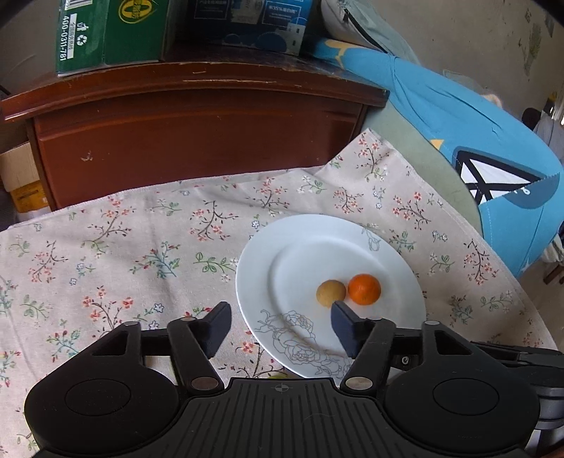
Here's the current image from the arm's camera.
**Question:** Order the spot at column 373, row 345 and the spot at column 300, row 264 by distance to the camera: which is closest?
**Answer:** the spot at column 373, row 345

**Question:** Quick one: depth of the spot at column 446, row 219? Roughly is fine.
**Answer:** 29 centimeters

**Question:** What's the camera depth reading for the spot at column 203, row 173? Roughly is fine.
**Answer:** 33 centimeters

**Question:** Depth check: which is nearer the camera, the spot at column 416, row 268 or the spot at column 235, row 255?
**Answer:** the spot at column 235, row 255

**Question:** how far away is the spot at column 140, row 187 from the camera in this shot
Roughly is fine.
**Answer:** 29 centimeters

